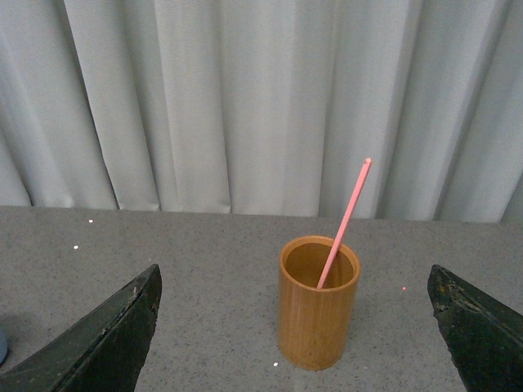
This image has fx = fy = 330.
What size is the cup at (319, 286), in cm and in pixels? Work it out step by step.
Actual size ≈ 14.8 cm
Edges: (318, 369), (320, 236)
Size in the image = √((320 - 318)² + (369 - 236)²) = 133 px
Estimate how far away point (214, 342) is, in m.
0.39
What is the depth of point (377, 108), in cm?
53.5
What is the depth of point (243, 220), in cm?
61.0
